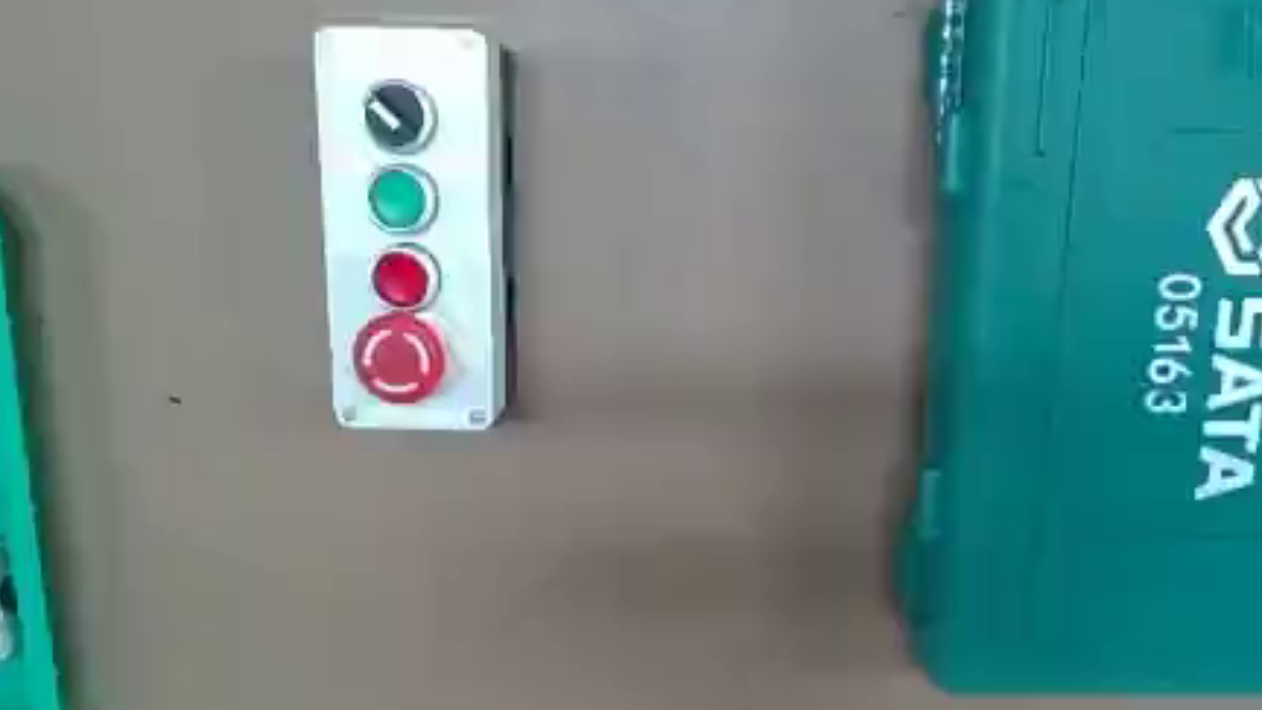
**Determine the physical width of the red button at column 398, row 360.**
38 mm

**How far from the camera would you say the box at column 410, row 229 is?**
476 mm

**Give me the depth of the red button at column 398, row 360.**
479 mm

